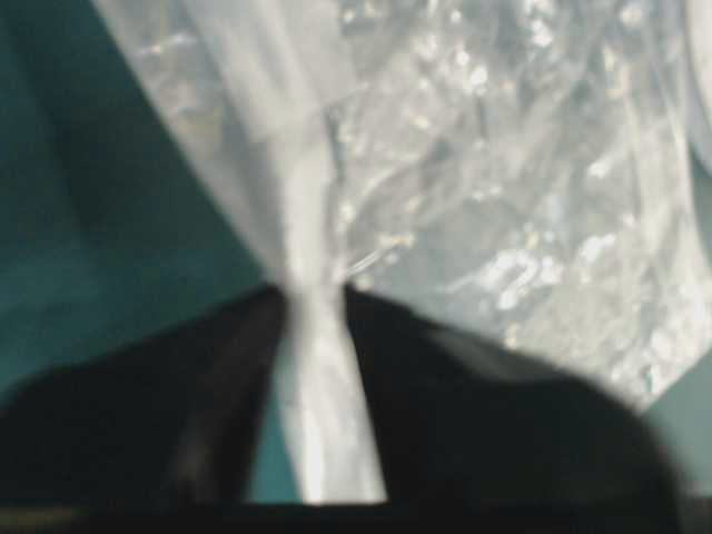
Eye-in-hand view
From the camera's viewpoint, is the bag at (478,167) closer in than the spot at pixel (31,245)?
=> No
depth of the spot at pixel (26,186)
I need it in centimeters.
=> About 12.8 cm from the camera.
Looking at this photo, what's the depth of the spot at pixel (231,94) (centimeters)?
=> Maybe 16.6 cm.
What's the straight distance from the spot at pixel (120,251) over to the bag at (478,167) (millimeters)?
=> Roughly 105 mm in a straight line.
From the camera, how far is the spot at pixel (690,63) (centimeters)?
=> I'd say 26.9 cm.
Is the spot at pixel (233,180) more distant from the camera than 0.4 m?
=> No
